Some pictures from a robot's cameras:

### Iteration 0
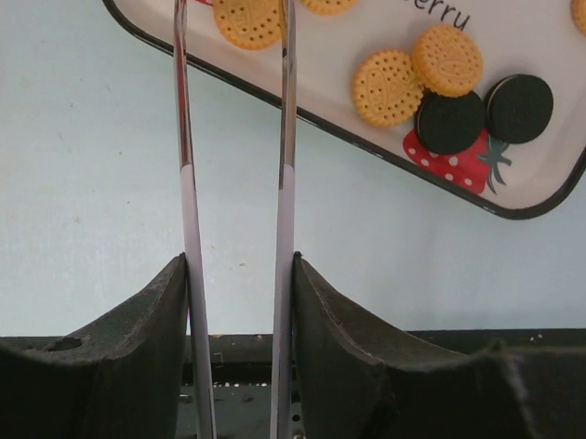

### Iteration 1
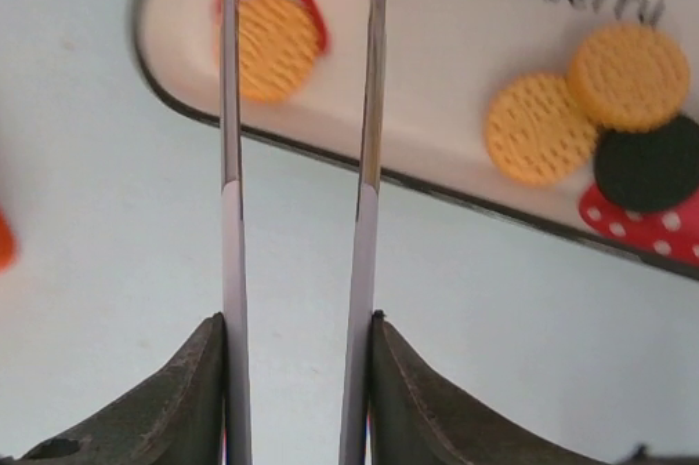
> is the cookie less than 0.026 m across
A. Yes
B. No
B. No
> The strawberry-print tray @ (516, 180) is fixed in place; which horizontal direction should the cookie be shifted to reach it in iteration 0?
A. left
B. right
B. right
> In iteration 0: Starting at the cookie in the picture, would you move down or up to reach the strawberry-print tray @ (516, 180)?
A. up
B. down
B. down
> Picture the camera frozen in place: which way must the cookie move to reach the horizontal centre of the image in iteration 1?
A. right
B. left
B. left
